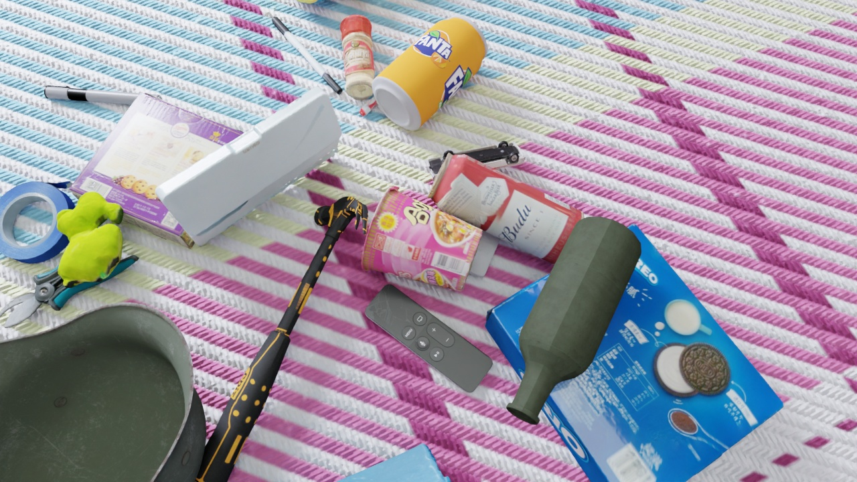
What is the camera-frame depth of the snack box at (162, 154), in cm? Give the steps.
Edges: (72, 190), (194, 243)
Physical size parallel to the image plane ≈ 15.5 cm
Apparent size = √((194 − 72)² + (243 − 190)²) = 133 px
Focal length ≈ 610 px
Depth = focal length × physical size / apparent size = 610 × 15.5 / 133 = 71.1 cm
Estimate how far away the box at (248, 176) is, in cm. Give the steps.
Edges: (175, 218), (335, 113)
Physical size parallel to the image plane ≈ 20.6 cm
Apparent size = √((335 − 175)² + (218 − 113)²) = 191 px
Depth = focal length × physical size / apparent size = 610 × 20.6 / 191 = 65.8 cm
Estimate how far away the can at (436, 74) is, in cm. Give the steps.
Edges: (385, 115), (477, 27)
Physical size parallel to the image plane ≈ 15.7 cm
Apparent size = √((477 − 385)² + (115 − 27)²) = 127 px
Depth = focal length × physical size / apparent size = 610 × 15.7 / 127 = 75.4 cm
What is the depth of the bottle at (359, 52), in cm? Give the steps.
Edges: (355, 14), (361, 100)
Physical size parallel to the image plane ≈ 11.1 cm
Apparent size = √((361 − 355)² + (100 − 14)²) = 86 px
Depth = focal length × physical size / apparent size = 610 × 11.1 / 86 = 78.7 cm
